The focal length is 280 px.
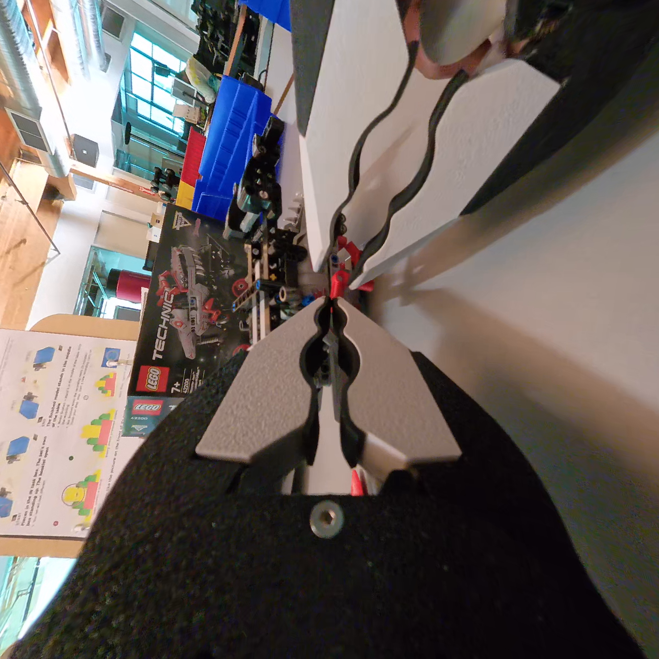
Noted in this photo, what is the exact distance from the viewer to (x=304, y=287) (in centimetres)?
16.3

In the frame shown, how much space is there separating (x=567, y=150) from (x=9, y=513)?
69.1cm

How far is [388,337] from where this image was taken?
10.3 cm

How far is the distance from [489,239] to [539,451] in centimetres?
9.3

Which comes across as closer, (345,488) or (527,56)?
(527,56)

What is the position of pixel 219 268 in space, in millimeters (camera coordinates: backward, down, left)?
(-403, -88, 160)

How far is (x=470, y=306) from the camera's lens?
0.133 meters

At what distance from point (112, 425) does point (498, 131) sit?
1.788ft

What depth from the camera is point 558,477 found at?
0.096m

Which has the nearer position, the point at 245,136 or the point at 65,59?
the point at 245,136

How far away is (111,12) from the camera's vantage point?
193.81 inches

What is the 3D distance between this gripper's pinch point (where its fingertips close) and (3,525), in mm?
582

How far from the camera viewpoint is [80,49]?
4632mm

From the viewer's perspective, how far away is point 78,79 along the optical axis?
4.861 meters

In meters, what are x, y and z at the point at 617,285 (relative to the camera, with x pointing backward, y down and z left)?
(-0.091, -0.014, -0.095)

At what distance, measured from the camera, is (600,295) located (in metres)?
0.094

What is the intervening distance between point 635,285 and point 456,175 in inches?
2.62

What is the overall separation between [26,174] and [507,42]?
7227mm

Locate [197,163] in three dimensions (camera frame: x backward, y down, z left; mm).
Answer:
(-1877, -1129, 898)

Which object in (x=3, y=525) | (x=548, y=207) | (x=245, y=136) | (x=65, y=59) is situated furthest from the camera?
(x=65, y=59)

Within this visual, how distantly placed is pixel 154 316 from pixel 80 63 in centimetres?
748.3

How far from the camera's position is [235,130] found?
1.682 feet

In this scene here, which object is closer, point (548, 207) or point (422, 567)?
point (422, 567)

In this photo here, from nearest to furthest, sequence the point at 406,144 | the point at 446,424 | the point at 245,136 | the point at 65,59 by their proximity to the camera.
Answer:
the point at 446,424 < the point at 406,144 < the point at 245,136 < the point at 65,59

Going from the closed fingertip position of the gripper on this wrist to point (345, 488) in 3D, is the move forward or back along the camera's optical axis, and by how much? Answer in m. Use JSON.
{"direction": "forward", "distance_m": 0.035}

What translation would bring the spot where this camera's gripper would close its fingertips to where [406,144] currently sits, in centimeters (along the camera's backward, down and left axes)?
(-4.1, -11.5, -5.4)

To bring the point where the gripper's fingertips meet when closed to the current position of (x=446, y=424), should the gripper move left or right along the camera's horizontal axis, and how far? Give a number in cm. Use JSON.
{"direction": "right", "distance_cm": 3.0}
